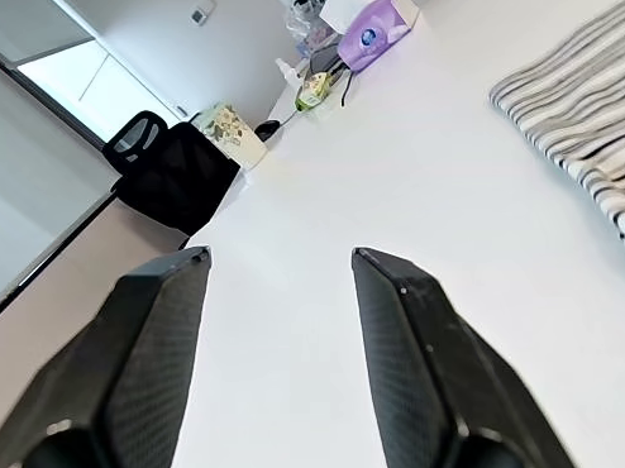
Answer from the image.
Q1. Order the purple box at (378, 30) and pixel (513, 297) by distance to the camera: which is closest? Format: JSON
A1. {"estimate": "pixel (513, 297)"}

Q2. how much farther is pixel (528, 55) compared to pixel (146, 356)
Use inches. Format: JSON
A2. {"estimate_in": 10.7}

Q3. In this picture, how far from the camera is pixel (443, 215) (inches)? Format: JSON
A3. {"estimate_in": 10.6}

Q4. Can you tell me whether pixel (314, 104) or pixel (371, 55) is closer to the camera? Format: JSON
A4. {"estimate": "pixel (371, 55)"}

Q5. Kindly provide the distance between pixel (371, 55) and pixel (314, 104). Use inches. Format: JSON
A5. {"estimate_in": 6.5}

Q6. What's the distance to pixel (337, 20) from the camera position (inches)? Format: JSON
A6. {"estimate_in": 29.3}

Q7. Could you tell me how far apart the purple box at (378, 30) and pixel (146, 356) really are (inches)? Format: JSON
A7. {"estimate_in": 28.7}

